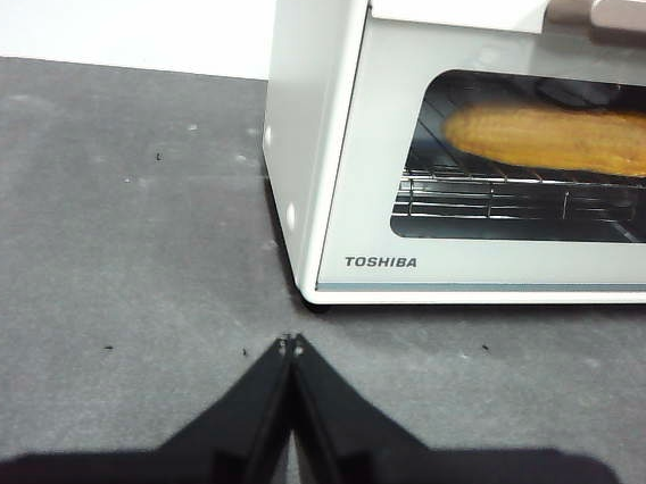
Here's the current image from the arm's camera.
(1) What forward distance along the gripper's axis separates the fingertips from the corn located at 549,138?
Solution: 15.2 centimeters
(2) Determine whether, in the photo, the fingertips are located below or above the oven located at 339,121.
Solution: Below
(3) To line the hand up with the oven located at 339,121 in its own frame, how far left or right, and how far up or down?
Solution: 2.1 centimeters to the right; 4.3 centimeters up
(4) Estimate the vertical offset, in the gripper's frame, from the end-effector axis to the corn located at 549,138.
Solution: 3.2 centimeters up
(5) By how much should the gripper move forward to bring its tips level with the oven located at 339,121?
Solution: 12.9 centimeters
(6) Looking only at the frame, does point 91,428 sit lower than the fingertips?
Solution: Yes
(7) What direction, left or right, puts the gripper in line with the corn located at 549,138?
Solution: Right
